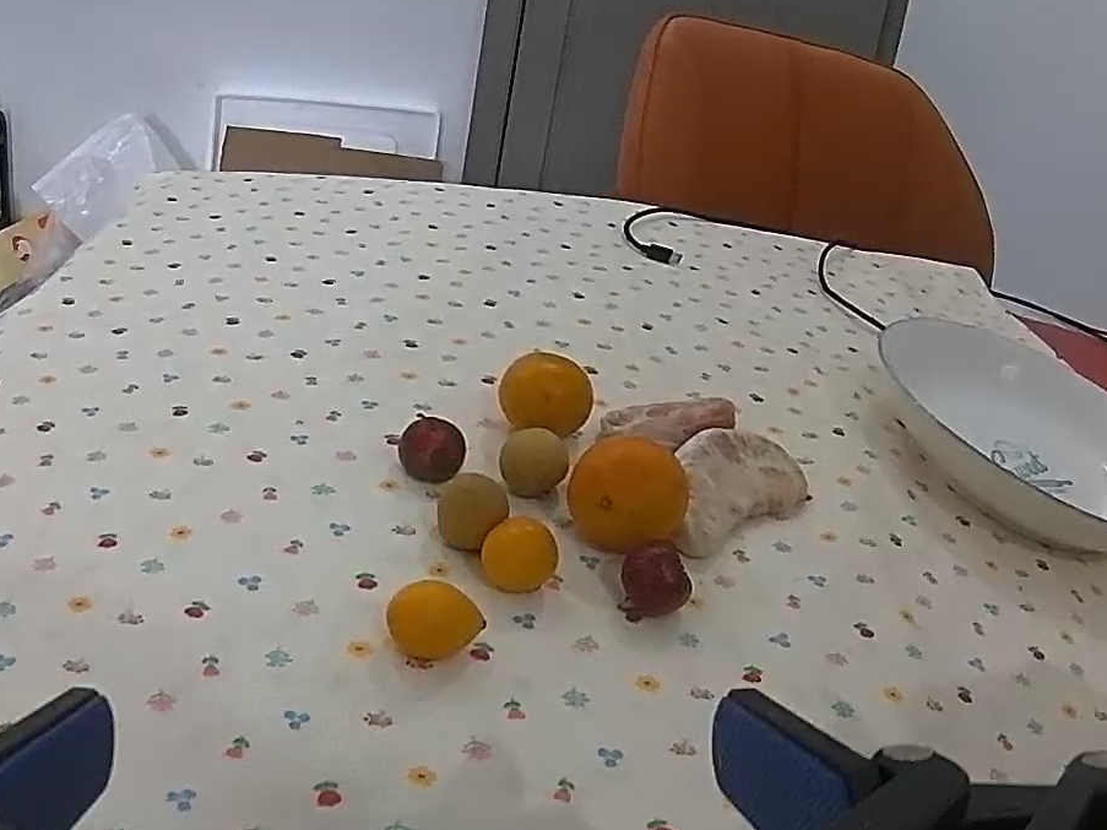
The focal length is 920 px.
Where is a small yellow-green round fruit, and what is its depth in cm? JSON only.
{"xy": [472, 505], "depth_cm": 31.1}
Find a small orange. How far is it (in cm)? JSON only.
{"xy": [628, 483], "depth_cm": 31.1}
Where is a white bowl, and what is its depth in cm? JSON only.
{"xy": [1030, 439], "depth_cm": 44.7}
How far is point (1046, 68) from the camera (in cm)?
114.6
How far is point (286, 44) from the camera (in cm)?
168.3
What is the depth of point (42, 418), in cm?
35.6
